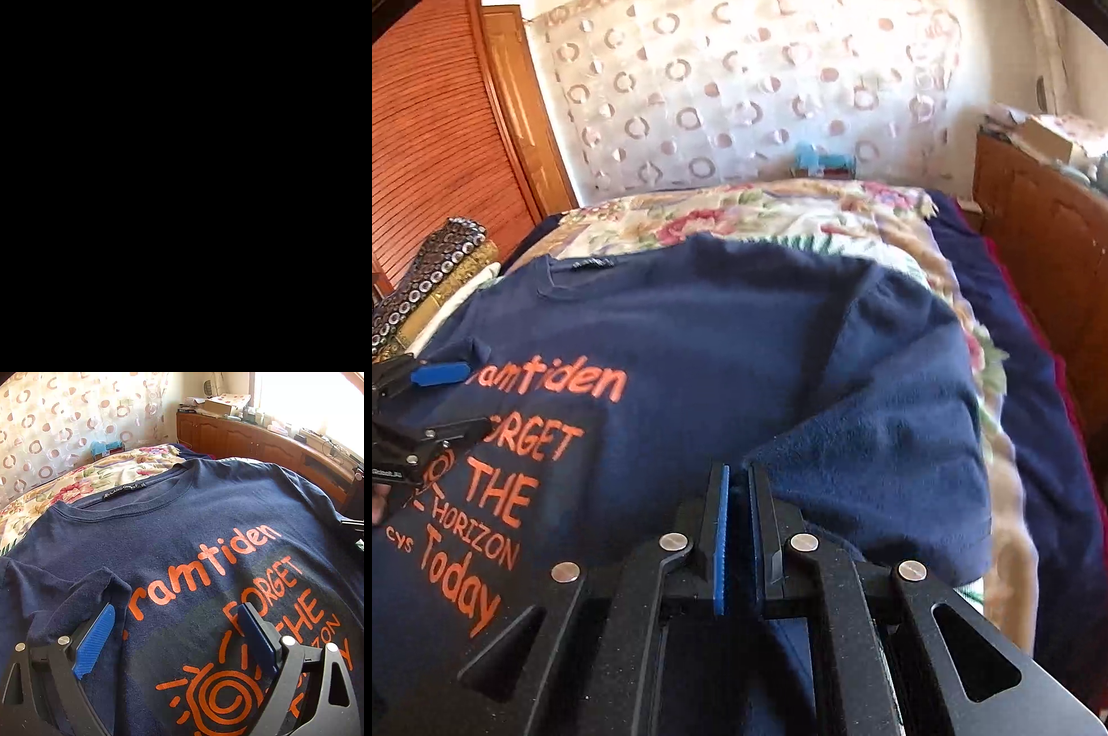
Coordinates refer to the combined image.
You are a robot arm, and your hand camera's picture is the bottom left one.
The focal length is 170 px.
Which of these two is further from the camera: the navy T-shirt at 180,528, the wooden cabinet at 249,442? Format: JSON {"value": "wooden cabinet"}
i need the depth for point 296,544
[inches] Format: JSON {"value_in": 6.0}
Distance between point 169,683 and the wooden cabinet at 249,442 please
[inches] Format: JSON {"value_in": 58.2}
What's the depth to point 31,528 in inches? Format: JSON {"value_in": 6.2}
Is point 209,567 nearer the camera than point 82,652 is? Format: JSON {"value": false}
need distance point 296,544 to point 82,652
[inches] Format: JSON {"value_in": 7.8}
